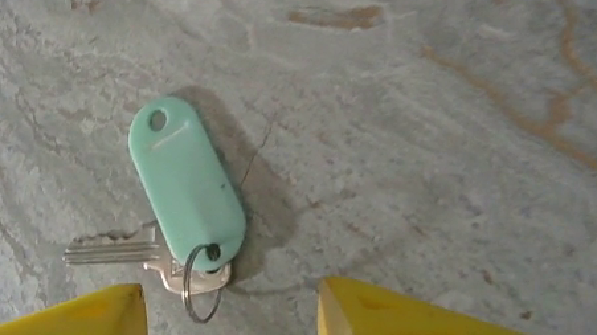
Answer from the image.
If the photo were mistakenly rotated 180 degrees and then flipped top-to-bottom, which side of centre would the smooth oblong mint-green tag seen at [191, 195] be on, right or left?
=> Right.
Sweeping your eyes across from the right edge, would the smooth oblong mint-green tag seen at [191, 195] be seen after or before the midpoint?
=> After.
